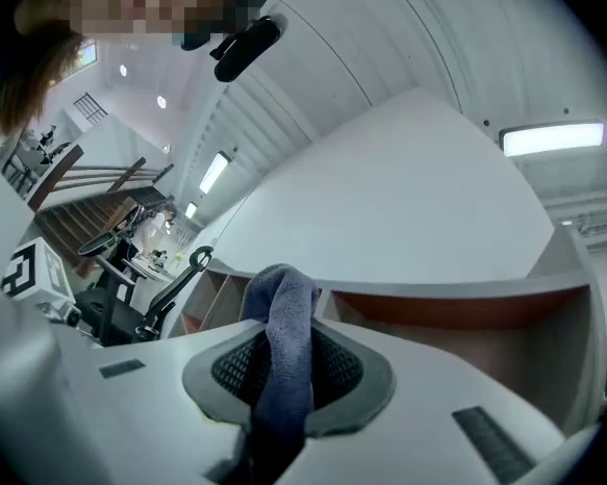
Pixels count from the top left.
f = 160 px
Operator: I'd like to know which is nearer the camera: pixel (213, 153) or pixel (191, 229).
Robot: pixel (213, 153)
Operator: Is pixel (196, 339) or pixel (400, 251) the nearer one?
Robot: pixel (196, 339)
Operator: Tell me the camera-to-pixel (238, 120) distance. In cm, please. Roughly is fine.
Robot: approx. 148 cm
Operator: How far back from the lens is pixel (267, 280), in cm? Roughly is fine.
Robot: approx. 11 cm
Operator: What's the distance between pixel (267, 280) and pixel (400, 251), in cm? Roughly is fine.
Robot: approx. 27 cm
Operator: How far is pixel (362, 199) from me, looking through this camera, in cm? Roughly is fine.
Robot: approx. 44 cm
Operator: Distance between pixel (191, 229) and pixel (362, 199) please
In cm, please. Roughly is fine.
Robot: approx. 552 cm
